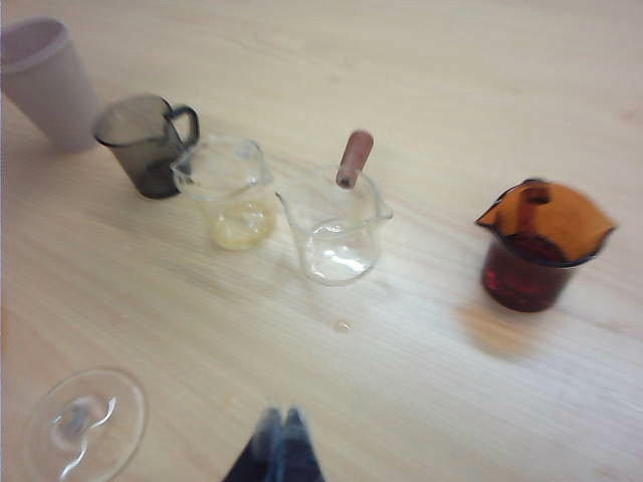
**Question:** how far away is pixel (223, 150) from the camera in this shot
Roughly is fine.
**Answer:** 0.41 metres

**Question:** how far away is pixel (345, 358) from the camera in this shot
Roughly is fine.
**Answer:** 0.28 metres

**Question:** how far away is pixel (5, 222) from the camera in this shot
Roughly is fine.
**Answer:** 0.38 metres

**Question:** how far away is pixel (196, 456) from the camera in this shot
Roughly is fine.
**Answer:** 0.26 metres

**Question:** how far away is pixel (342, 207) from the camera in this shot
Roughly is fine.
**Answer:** 0.35 metres

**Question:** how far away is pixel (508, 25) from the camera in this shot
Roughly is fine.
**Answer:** 0.47 metres

